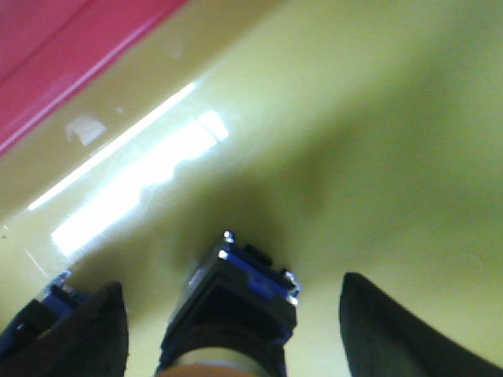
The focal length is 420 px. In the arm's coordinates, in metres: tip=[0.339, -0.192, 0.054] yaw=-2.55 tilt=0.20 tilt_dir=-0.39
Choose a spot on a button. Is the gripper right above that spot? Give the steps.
Button: at (243, 296)
Going straight down, the gripper lands at: (239, 311)
Gap right in the image ~ 0.001 m
Gap up in the image ~ 0.003 m
Image right, in the arm's axes = (cos(yaw), sin(yaw)) = (cos(-2.55), sin(-2.55)) = (-0.830, -0.558)
Image up, in the arm's axes = (-sin(yaw), cos(yaw)) = (0.558, -0.830)
Move = gap right * image right + gap up * image up = 0.001 * (-0.830, -0.558) + 0.003 * (0.558, -0.830) = (0.001, -0.003) m
New position = tip + move = (0.339, -0.192) + (0.001, -0.003) = (0.340, -0.195) m
Length of the move = sqrt(0.001**2 + (-0.003)**2) = 0.003 m
Lined up (within 0.02 m)? 0.003 < 0.02, so yes
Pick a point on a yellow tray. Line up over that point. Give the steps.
Yellow tray: at (368, 154)
Going straight down, the gripper lands at: (239, 311)
Gap right in the image ~ 0.041 m
Gap up in the image ~ 0.039 m
Image right, in the arm's axes = (cos(yaw), sin(yaw)) = (cos(-2.55), sin(-2.55)) = (-0.830, -0.558)
Image up, in the arm's axes = (-sin(yaw), cos(yaw)) = (0.558, -0.830)
Move = gap right * image right + gap up * image up = 0.041 * (-0.830, -0.558) + 0.039 * (0.558, -0.830) = (-0.012, -0.055) m
New position = tip + move = (0.339, -0.192) + (-0.012, -0.055) = (0.327, -0.247) m
Length of the move = sqrt((-0.012)**2 + (-0.055)**2) = 0.056 m
Lined up to begin with (within 0.02 m)? 0.056 >= 0.02, so no
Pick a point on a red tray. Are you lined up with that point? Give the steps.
Red tray: at (17, 69)
Going straight down, the gripper lands at: (239, 311)
Gap right in the image ~ -0.076 m
Gap up in the image ~ 0.070 m
Image right, in the arm's axes = (cos(yaw), sin(yaw)) = (cos(-2.55), sin(-2.55)) = (-0.830, -0.558)
Image up, in the arm's axes = (-sin(yaw), cos(yaw)) = (0.558, -0.830)
Move = gap right * image right + gap up * image up = -0.076 * (-0.830, -0.558) + 0.070 * (0.558, -0.830) = (0.102, -0.016) m
New position = tip + move = (0.339, -0.192) + (0.102, -0.016) = (0.441, -0.208) m
Length of the move = sqrt(0.102**2 + (-0.016)**2) = 0.103 m
Lined up (within 0.02 m)? 0.103 >= 0.02, so no
